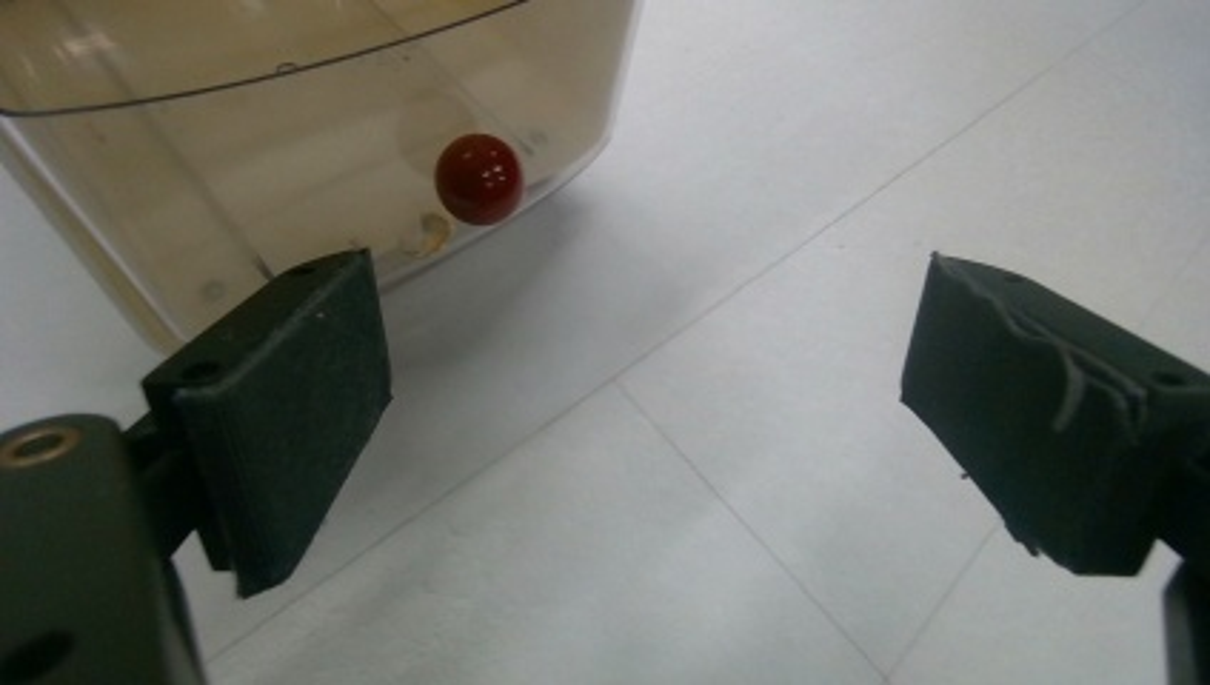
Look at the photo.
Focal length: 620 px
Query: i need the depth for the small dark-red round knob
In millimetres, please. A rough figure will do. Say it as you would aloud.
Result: one hundred seventeen millimetres
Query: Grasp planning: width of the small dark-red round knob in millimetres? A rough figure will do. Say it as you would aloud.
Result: sixteen millimetres
